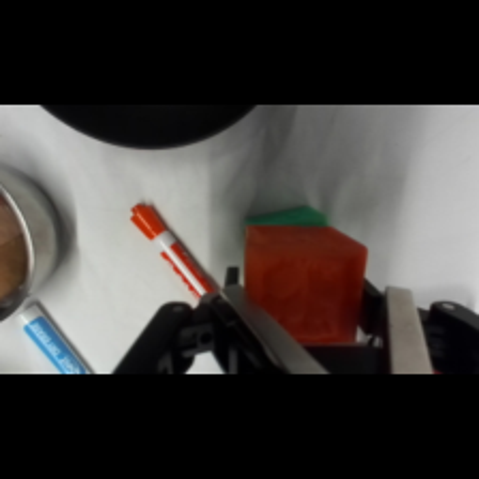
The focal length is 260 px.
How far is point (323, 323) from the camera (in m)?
0.116
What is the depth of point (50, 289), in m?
0.231
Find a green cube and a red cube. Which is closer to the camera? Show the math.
Green cube: at (287, 217), depth ~ 19.0 cm
Red cube: at (304, 283), depth ~ 11.2 cm
Depths: 11.2 < 19.0
Closer to the camera: red cube
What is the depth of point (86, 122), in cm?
14.5
